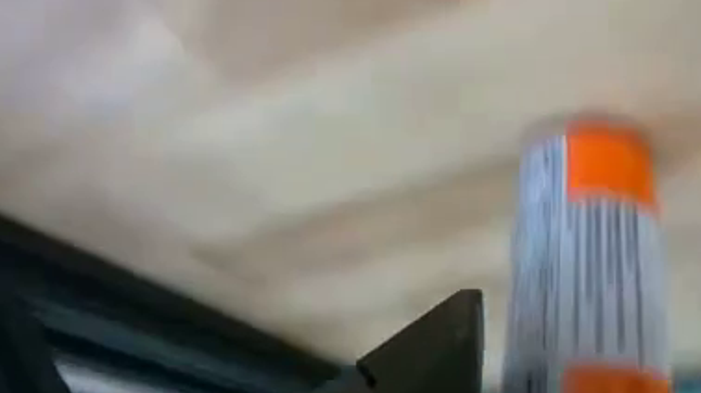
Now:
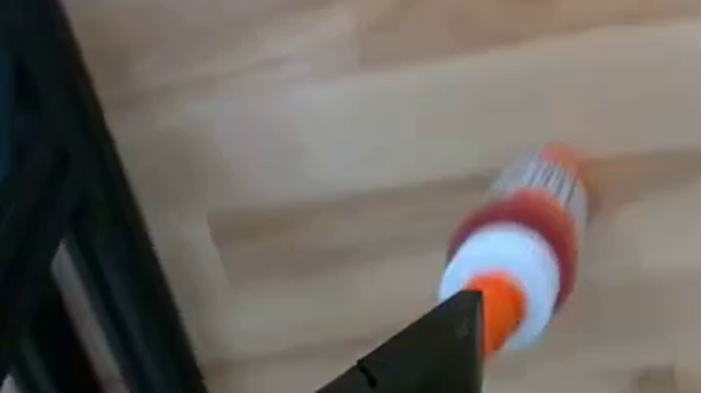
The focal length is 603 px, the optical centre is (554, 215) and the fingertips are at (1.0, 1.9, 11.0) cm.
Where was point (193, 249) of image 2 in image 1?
[194, 273]
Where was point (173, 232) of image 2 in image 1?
[167, 267]
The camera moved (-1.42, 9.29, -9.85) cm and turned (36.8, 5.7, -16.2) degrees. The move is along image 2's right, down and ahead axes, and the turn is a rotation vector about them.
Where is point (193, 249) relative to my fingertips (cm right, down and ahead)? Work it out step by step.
Match in image 1: (194, 273)
Lens distortion: small
Corrected for the turn = (194, 273) rotated by (-36.8, -5.7, 16.2) degrees = (-78, 605)
Shift in y = 605 - 249 = 356 px
Pixels from centre = 605 - 215 = 390 px
Depth = (focal length × move down - pixels from centre × move ahead) / shift = (603 × 9.29 - 390 × (-9.85)) / 356 = (5601.87 - (-3841.5)) / 356 = 9443.37 / 356 = 26.5 cm
Right of the camera = (x - centre x) × depth / focal length = (193 - 554) × 26.5 / 603 = -15.9 cm
Down from the camera = (y - centre y) × depth / focal length = (249 - 215) × 26.5 / 603 = 1.5 cm
From the fingertips = (right, down, depth) - fingertips = (-15.9, 1.5, 26.5) - (1.0, 1.9, 11.0) = (-16.9, -0.4, 15.5) cm
Is that point where the fingertips would close? no
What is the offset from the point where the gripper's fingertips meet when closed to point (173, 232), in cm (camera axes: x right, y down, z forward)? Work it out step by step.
Match in image 1: (167, 267)
Lens distortion: small
Corrected for the turn = (167, 267) rotated by (-36.8, -5.7, 16.2) degrees = (-106, 585)
Shift in y = 585 - 232 = 353 px
Pixels from centre = 585 - 215 = 370 px
Depth = (focal length × move down - pixels from centre × move ahead) / shift = (603 × 9.29 - 370 × (-9.85)) / 353 = (5601.87 - (-3644.5)) / 353 = 9246.37 / 353 = 26.2 cm
Right of the camera ≈ -16.7 cm
Down from the camera ≈ 0.8 cm
From the fingertips = (right, down, depth) - fingertips = (-16.7, 0.8, 26.2) - (1.0, 1.9, 11.0) = (-17.7, -1.1, 15.2) cm
Is that point where the fingertips would close? no
